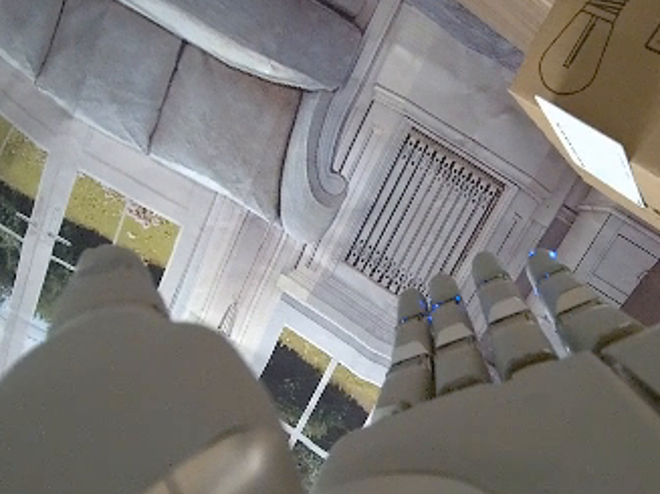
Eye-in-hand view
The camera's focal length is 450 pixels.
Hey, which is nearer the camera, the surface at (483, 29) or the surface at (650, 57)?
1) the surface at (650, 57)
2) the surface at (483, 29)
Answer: 1
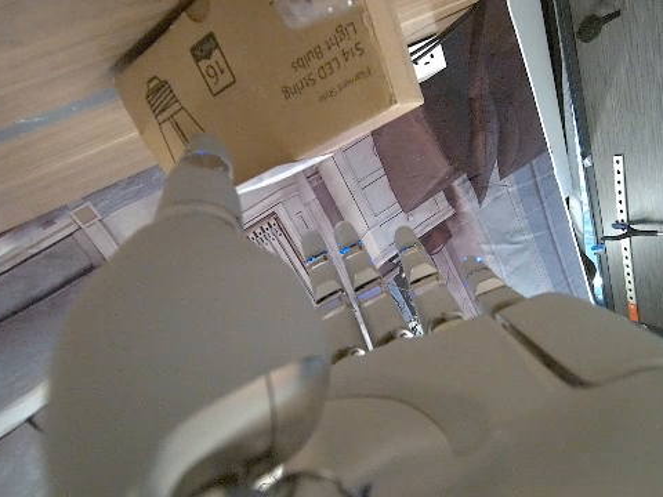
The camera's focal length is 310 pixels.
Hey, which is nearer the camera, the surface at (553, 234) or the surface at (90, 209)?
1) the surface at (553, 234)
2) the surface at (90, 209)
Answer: 2
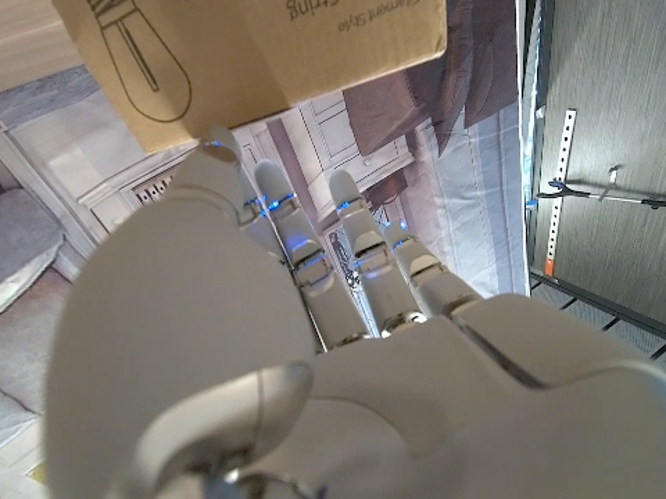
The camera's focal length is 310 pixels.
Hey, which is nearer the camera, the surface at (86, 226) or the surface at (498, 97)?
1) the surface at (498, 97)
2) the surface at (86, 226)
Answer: 2
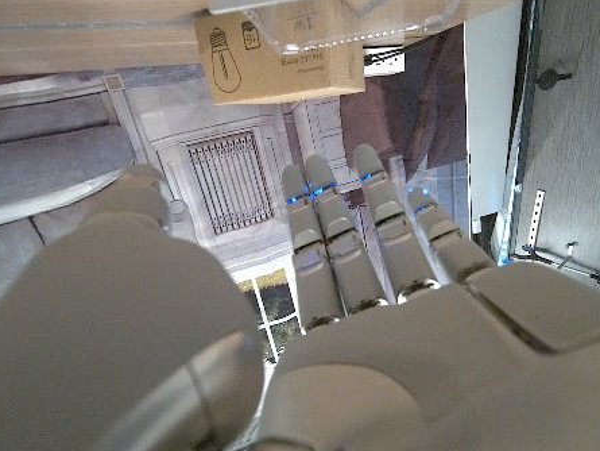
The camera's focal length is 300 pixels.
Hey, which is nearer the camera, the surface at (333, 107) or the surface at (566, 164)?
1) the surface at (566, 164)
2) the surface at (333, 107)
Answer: 2
